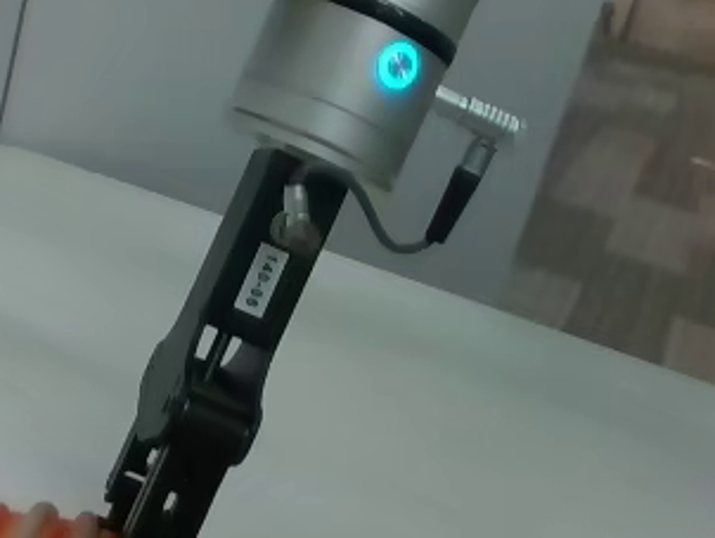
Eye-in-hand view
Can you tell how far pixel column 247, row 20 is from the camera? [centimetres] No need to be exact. 91 cm.
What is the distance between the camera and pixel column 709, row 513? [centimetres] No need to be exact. 67 cm.
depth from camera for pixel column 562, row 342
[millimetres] 842 mm.
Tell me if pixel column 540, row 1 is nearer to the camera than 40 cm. Nope.
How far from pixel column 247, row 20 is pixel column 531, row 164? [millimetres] 205 mm.
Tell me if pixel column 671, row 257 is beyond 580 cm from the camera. Nope.
